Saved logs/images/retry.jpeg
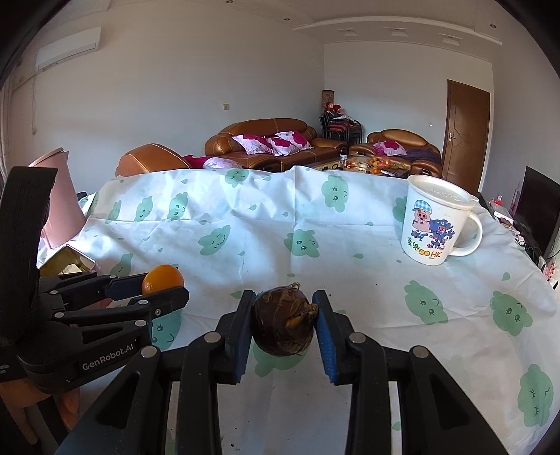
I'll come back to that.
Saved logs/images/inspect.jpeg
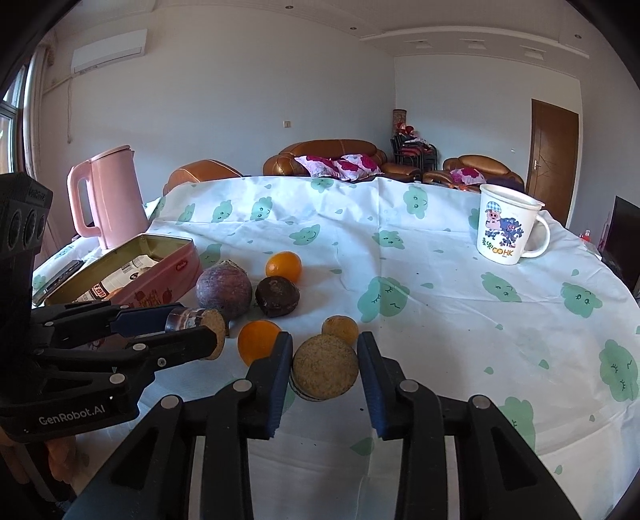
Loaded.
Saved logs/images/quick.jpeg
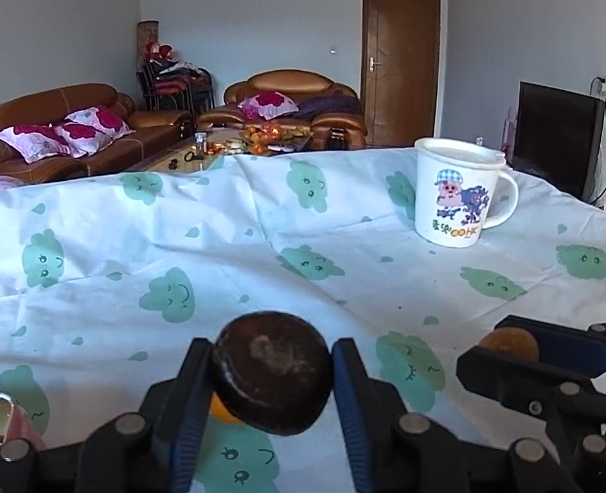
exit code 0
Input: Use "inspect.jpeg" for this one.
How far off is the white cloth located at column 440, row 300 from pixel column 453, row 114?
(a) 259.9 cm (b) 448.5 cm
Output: b
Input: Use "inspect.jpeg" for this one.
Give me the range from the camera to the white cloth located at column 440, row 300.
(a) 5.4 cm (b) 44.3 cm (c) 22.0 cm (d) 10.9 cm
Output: c
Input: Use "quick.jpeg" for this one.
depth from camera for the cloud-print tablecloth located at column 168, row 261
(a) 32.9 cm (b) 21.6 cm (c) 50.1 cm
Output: a
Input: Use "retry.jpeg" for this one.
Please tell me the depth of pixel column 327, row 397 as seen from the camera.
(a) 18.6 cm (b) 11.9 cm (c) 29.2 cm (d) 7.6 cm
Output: b
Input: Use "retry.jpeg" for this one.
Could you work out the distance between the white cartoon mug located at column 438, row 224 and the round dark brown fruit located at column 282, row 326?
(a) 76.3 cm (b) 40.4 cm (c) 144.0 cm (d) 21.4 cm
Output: d
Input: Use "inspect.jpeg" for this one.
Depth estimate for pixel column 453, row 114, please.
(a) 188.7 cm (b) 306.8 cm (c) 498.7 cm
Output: b
